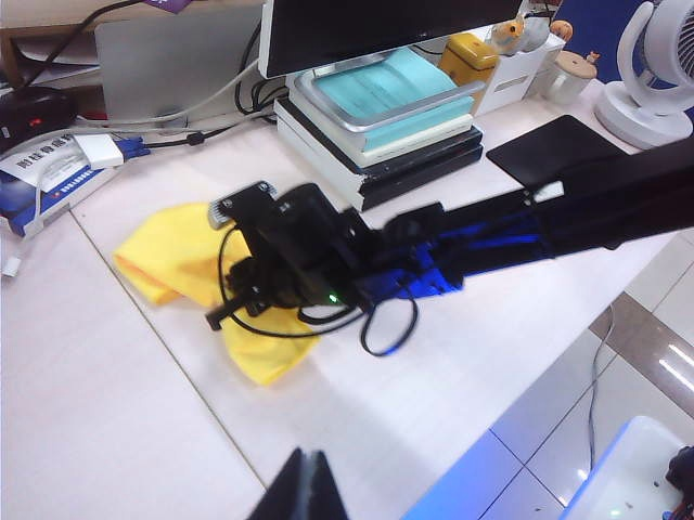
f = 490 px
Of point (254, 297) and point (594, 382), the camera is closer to point (254, 297).
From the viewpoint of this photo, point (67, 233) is 0.570 m away.
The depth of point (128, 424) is 0.453 m.
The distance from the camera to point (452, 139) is 0.811 m.
